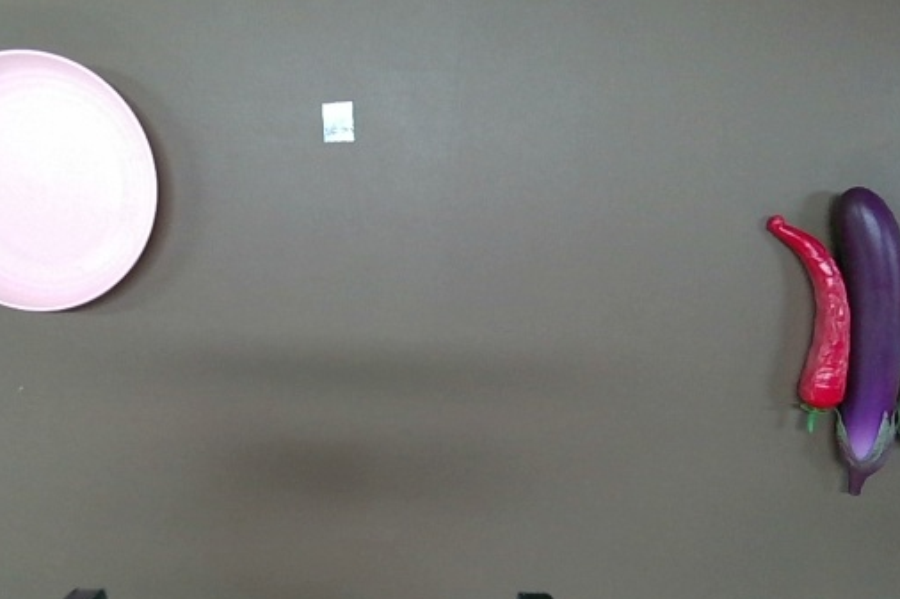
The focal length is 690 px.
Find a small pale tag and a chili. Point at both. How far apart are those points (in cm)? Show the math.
Small pale tag: at (337, 121), depth ≈ 54.4 cm
Chili: at (822, 317), depth ≈ 54.3 cm
Offset across the image ≈ 41.5 cm
Depth offset = 54.4 - 54.3 = 0.1 cm
Total distance = √(offset across the image² + depth offset²) = √(41.5² + 0.1²) = 41.5 cm
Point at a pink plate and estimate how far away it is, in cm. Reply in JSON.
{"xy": [32, 182], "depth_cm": 55.6}
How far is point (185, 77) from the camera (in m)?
0.541
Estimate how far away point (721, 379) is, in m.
0.572
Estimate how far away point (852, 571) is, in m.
0.598
